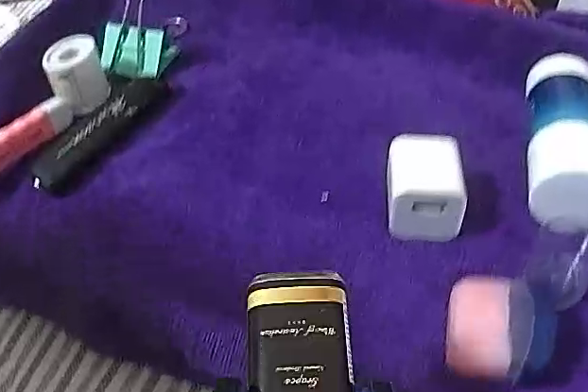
### Suppose you trimmed away the right half of the picture. Would most of the white charger cube at (x=425, y=180) remain?
no

### To centre the white charger cube at (x=425, y=180), which direction would be counterproductive to pan, left or right?
left

